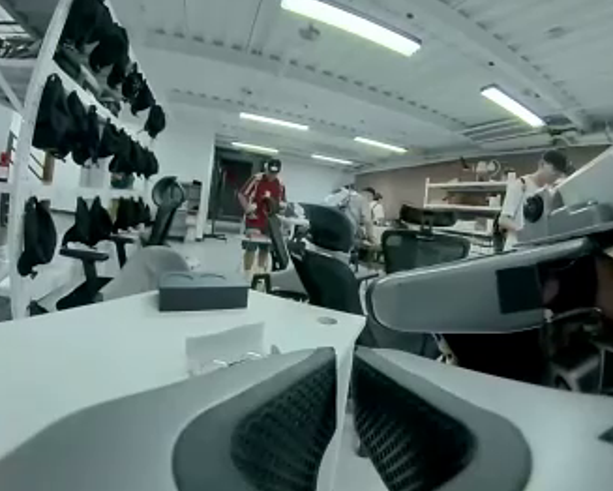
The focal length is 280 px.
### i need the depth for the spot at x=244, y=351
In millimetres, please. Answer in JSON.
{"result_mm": 591}

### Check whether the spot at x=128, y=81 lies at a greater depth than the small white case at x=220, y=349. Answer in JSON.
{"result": true}

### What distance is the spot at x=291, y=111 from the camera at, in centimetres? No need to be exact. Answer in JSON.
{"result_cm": 460}

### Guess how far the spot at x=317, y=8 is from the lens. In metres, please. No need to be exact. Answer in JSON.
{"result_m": 1.67}

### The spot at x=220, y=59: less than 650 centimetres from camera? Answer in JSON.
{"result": true}

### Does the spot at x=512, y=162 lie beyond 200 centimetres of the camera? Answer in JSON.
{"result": true}

